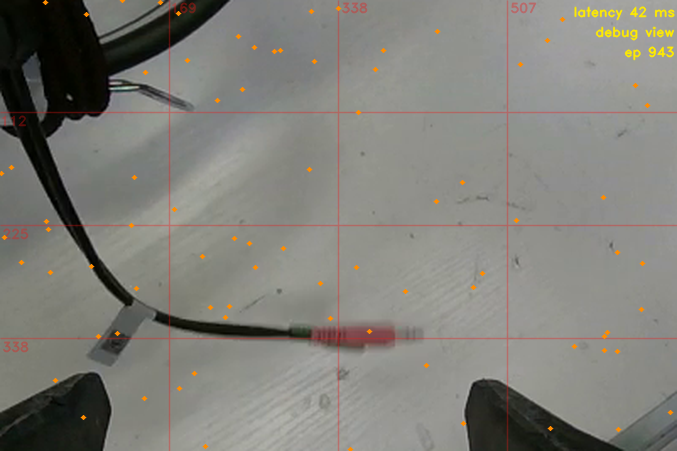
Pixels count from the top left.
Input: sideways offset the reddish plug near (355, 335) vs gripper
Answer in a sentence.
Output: For the fingers to line up with the reddish plug near (355, 335), the hand should shift 26 millimetres to the right.
